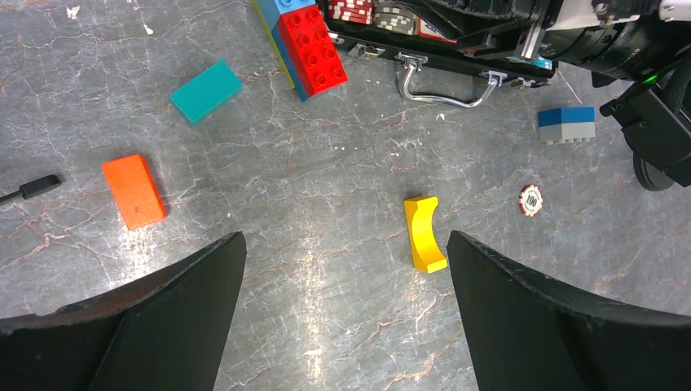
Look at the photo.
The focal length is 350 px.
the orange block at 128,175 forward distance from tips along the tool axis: 3.6 in.
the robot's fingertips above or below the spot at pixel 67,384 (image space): Above.
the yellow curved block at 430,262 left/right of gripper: Right.
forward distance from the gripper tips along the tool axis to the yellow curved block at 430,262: 3.8 in.
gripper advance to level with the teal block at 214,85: 6.2 in.
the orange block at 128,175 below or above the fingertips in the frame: Above.
